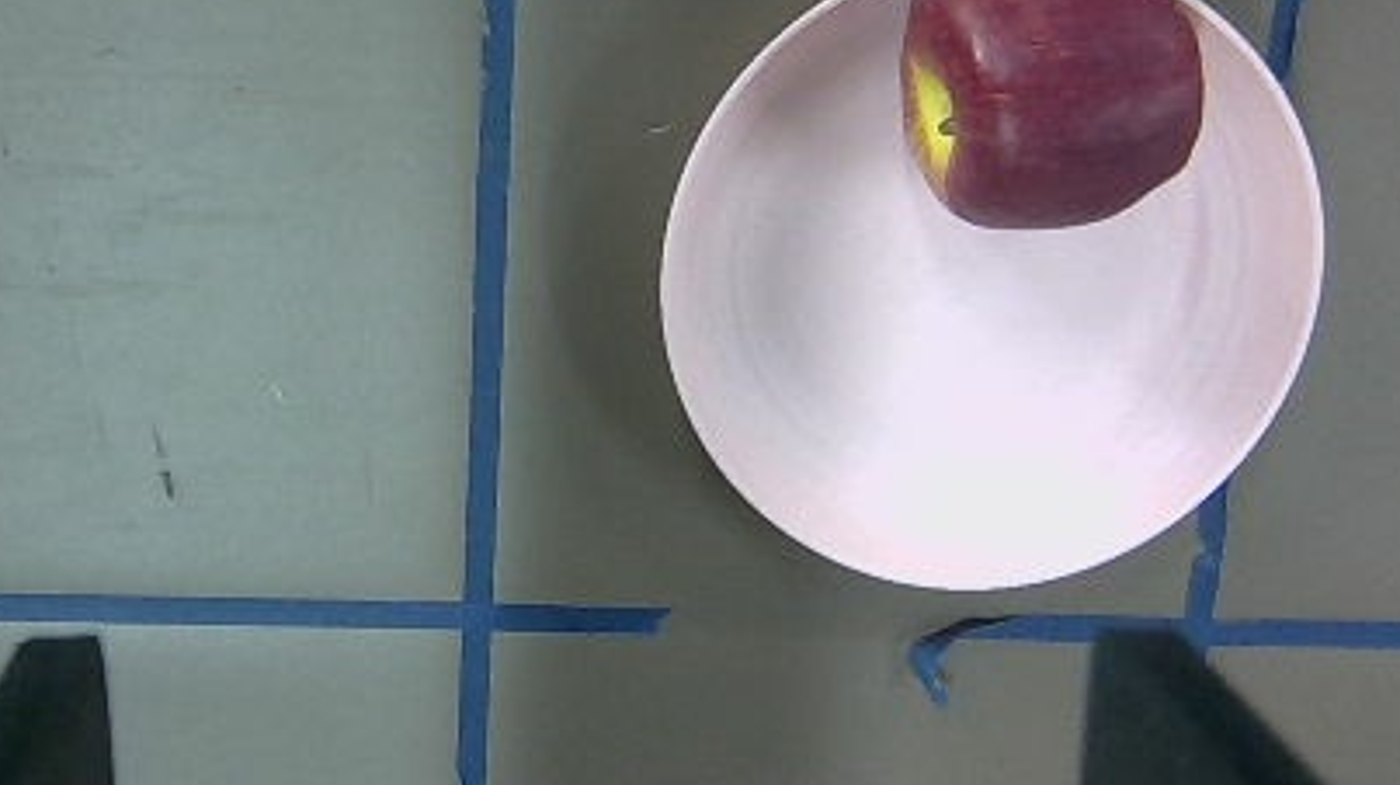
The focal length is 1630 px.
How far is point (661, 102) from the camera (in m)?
0.495
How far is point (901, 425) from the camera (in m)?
0.513
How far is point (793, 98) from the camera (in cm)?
48.2
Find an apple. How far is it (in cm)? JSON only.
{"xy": [1054, 74], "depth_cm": 41.6}
